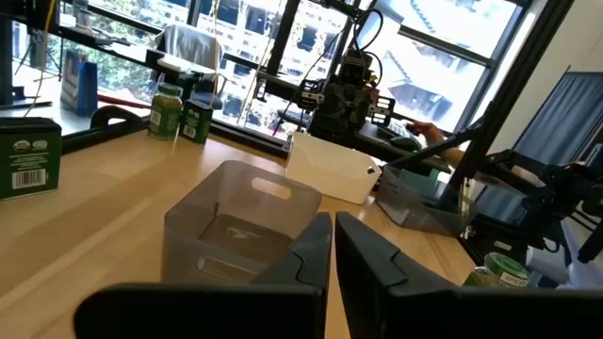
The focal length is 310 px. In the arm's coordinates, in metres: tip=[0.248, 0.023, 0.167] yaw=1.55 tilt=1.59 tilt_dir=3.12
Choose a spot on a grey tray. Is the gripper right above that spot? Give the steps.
Grey tray: at (236, 212)
Spot straight below the gripper: below the picture
Offset right in the picture ≈ -0.055 m
Offset up in the picture ≈ 0.303 m
Picture right, in the arm's axes = (cos(yaw), sin(yaw)) = (cos(1.55), sin(1.55)) = (0.021, 1.000)
Picture up, in the arm's axes = (-sin(yaw), cos(yaw)) = (-1.000, 0.021)
Move = offset right · picture right + offset up · picture up = -0.055 · (0.021, 1.000) + 0.303 · (-1.000, 0.021) = (-0.304, -0.049) m
Goal = tip + move = (0.248, 0.023) + (-0.304, -0.049) = (-0.056, -0.026) m
Distance to move = √((-0.304)² + (-0.049)²) = 0.308 m
Lined up (within 0.02 m)? 0.308 ≥ 0.02, so no
